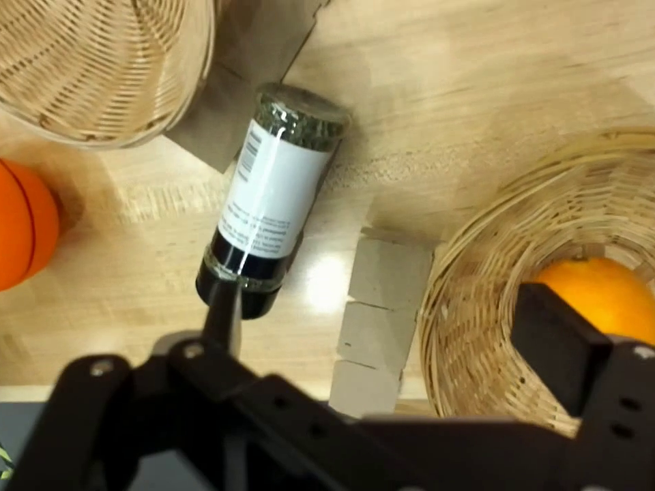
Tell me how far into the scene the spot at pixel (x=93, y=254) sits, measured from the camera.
353 millimeters, roughly.

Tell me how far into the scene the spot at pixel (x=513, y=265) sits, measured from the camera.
268 millimeters, roughly.

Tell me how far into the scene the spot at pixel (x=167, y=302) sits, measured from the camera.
357 millimeters, roughly.

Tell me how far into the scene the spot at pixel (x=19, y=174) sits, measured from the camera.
298 millimeters, roughly.

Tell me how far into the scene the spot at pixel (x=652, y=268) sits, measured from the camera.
272 millimeters, roughly.

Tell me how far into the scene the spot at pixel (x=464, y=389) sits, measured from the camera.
280 millimeters, roughly.

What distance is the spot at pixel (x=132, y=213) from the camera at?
It's roughly 331 millimeters from the lens.

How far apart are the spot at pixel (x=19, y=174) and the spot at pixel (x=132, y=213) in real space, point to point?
Around 71 millimeters, point to point.

